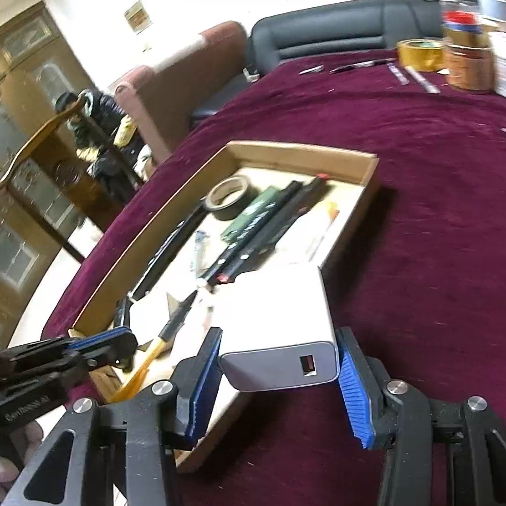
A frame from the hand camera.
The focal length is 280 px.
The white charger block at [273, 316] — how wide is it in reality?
43 millimeters.
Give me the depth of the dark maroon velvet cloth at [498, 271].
164 millimeters.
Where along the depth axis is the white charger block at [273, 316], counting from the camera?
111 millimeters.
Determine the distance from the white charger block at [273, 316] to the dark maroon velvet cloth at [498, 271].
178 millimeters.
